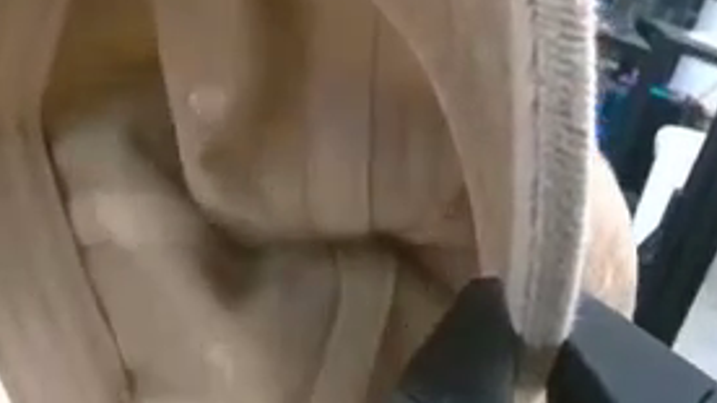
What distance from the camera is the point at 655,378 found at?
0.074 metres

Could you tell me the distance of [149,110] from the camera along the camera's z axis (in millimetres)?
169

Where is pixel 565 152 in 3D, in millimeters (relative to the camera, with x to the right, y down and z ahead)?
(21, -5, 83)

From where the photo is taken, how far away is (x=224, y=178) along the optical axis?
154mm

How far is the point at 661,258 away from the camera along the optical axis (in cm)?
63.9

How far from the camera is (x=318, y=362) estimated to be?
6.20 inches

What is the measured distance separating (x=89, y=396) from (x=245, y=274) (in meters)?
0.039

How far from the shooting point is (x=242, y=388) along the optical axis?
6.28 inches

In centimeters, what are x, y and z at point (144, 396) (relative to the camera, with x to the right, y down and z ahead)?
(-4.1, 3.8, 17.1)

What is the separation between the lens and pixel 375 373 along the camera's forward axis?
0.155 m

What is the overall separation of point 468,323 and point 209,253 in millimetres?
84

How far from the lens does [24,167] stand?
0.167 metres

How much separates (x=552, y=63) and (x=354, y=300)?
85mm

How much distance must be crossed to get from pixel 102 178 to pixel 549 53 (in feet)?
0.364

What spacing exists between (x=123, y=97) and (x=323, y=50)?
0.155 feet

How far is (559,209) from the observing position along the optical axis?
0.276ft

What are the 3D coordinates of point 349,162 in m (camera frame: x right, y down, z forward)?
(-0.001, -0.007, 0.147)
